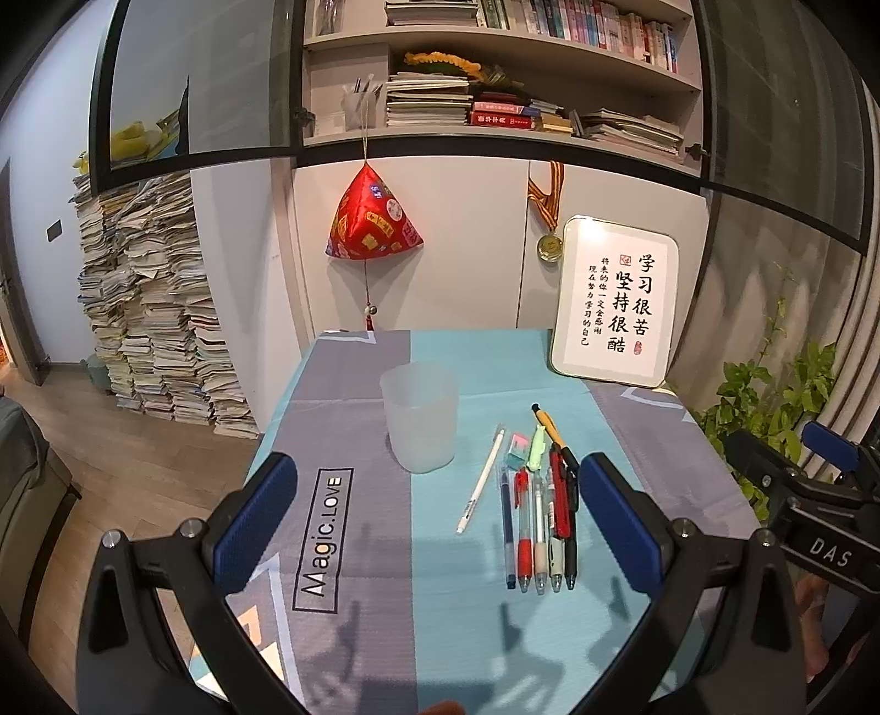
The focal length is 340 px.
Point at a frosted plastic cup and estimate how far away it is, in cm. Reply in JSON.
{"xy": [419, 393], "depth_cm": 34.2}
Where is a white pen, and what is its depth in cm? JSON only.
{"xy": [499, 433], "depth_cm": 38.9}
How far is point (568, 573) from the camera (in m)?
0.232
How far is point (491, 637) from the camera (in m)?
0.192
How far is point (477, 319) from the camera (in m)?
0.822
